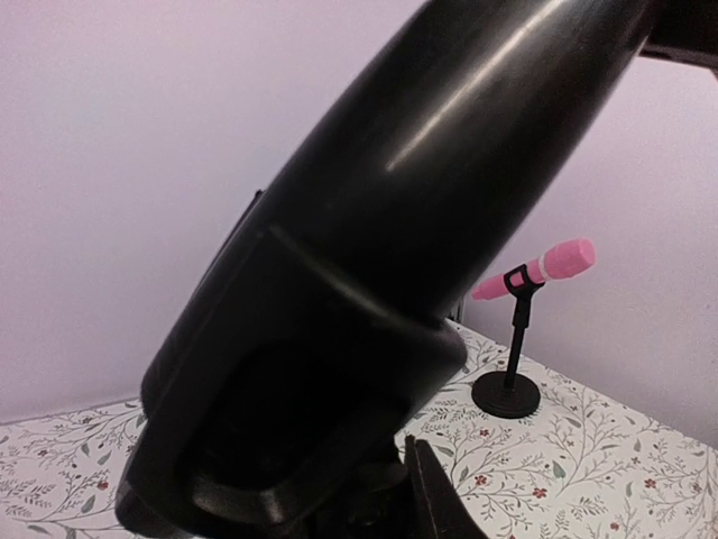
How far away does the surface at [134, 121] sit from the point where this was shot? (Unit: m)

0.449 metres

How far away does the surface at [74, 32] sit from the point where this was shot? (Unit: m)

0.362 metres

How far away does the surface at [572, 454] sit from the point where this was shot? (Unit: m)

0.414 metres

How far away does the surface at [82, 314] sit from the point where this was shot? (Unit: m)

0.467 metres

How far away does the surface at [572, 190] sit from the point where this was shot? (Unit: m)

0.593 metres

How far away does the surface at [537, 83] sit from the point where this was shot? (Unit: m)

0.045 metres

